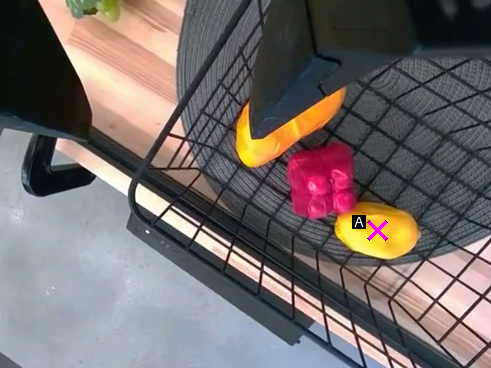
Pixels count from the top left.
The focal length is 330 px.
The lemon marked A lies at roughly 28 cm from the camera.
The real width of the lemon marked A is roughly 5 cm.
